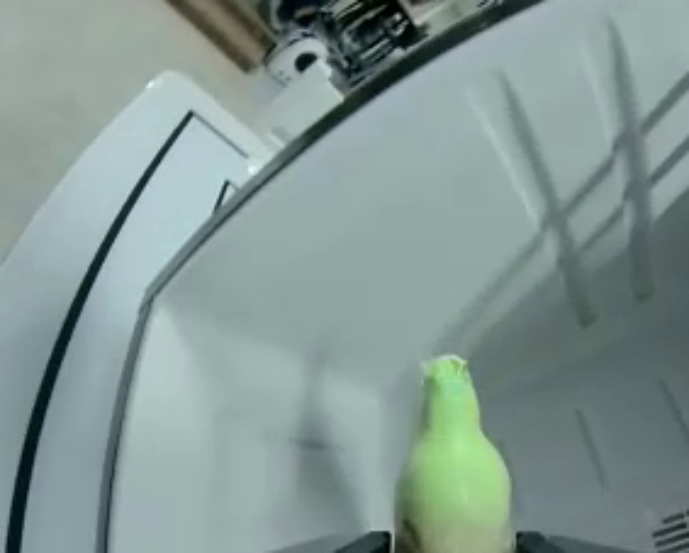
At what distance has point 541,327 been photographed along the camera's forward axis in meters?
0.20

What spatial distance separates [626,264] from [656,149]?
0.07 metres

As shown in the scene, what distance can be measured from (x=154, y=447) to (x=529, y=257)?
0.620 feet

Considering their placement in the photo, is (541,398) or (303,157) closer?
(303,157)

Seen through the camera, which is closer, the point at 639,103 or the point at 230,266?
the point at 639,103

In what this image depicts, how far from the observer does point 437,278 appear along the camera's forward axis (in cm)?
17.8

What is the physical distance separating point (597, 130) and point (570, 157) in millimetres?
16

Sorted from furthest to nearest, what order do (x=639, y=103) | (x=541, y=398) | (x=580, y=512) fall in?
(x=541, y=398)
(x=580, y=512)
(x=639, y=103)

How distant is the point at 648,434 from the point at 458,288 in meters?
0.14

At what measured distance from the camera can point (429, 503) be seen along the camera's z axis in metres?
0.07

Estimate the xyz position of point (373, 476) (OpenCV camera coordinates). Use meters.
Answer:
(0.013, 0.122, 0.206)

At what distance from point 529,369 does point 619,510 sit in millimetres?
108

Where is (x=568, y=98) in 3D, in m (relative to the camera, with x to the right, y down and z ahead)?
(0.078, -0.071, 0.118)

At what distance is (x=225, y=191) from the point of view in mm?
353

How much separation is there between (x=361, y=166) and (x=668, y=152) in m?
0.14

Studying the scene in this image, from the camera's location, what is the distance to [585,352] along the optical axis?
0.641 ft

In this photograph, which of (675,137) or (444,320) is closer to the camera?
(675,137)

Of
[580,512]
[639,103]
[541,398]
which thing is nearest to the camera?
[639,103]

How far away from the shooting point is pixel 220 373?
180 mm

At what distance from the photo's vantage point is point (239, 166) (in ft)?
1.28

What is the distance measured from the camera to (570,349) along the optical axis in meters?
0.20

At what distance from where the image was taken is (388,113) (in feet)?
0.42

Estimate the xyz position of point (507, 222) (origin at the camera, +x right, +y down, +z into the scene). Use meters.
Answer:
(0.072, -0.027, 0.157)
